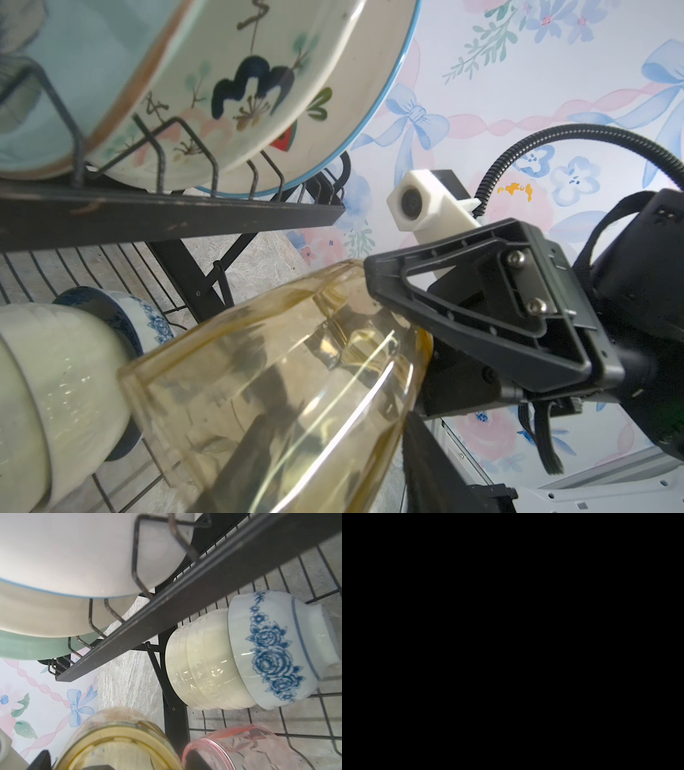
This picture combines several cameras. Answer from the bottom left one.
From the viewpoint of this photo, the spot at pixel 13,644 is 4.5 in away.
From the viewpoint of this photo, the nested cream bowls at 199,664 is 8.6 in away.
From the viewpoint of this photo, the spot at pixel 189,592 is 2.7 in away.
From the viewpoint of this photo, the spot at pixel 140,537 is 3.1 in away.
